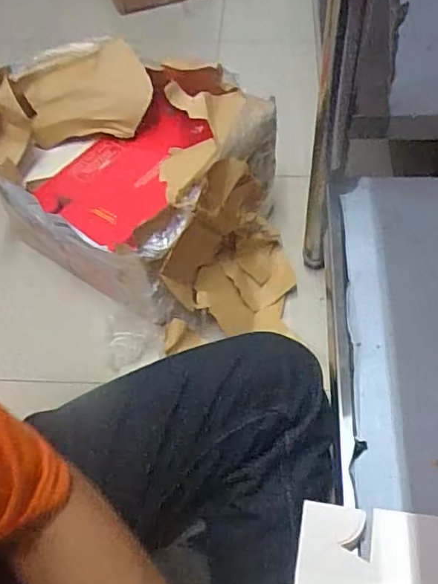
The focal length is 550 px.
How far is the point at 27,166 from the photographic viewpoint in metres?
0.788

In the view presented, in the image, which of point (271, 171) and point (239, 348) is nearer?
point (239, 348)

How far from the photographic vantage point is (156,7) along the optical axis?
1.180 m

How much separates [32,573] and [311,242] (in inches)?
21.87

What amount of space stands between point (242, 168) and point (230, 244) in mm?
117

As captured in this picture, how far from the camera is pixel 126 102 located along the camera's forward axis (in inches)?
30.94

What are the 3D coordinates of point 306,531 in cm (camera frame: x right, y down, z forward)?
(7.0, 19.1, 42.1)

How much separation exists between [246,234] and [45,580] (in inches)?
20.39

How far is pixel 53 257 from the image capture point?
2.754 feet

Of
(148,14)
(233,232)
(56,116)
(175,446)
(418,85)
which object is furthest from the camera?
(418,85)

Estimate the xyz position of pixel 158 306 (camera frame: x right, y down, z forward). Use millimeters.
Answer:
(-77, 19, 704)

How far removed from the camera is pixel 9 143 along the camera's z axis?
0.745 meters

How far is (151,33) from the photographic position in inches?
47.29

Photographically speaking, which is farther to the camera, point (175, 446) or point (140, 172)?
point (140, 172)

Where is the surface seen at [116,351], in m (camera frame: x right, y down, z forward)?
(-0.138, 0.081, 0.741)

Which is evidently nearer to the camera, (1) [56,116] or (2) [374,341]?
(2) [374,341]

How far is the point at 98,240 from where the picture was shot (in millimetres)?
694

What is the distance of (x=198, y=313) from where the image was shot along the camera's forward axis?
713mm

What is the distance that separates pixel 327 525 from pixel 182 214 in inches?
14.90

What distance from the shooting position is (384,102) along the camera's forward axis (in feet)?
2.399

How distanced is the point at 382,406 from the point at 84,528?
299 millimetres

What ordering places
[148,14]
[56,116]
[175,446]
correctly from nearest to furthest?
[175,446] < [56,116] < [148,14]
